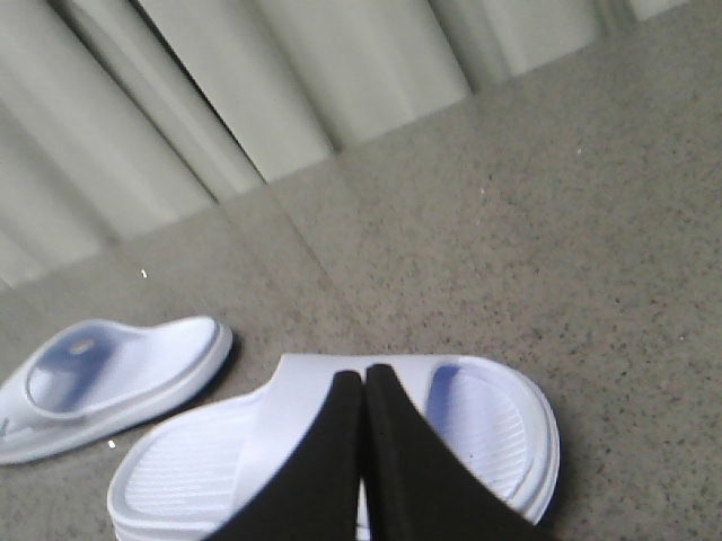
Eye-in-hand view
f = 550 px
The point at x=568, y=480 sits 8.8 inches from the camera.
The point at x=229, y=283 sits 19.6 inches from the camera.
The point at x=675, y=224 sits 11.9 inches from the camera.
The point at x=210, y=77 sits 23.5 inches from the camera.
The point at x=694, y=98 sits 15.1 inches from the camera.
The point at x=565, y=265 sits 12.5 inches from the camera.
